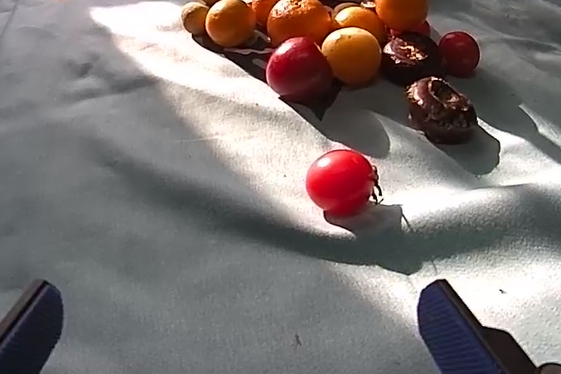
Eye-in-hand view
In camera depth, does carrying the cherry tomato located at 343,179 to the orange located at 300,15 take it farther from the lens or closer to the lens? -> farther
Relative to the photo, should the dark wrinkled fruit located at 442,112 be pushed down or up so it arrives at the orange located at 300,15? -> up
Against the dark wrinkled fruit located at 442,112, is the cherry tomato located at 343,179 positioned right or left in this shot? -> left
